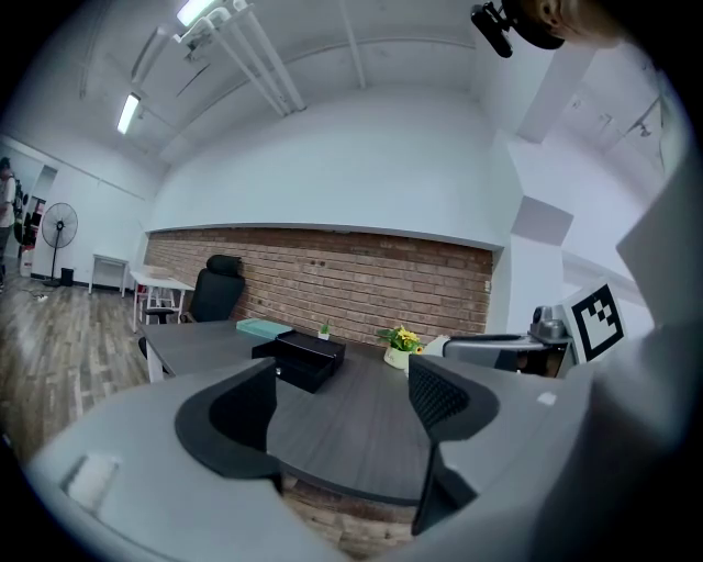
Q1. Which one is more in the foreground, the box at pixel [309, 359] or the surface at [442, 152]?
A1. box at pixel [309, 359]

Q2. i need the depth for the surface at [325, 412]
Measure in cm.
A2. 33.1

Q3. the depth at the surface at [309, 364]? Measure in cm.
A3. 54.7

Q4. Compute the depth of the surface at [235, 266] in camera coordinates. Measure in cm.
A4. 116.2

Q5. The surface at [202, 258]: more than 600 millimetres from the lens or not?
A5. yes

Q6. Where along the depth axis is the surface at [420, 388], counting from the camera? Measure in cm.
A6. 7.7

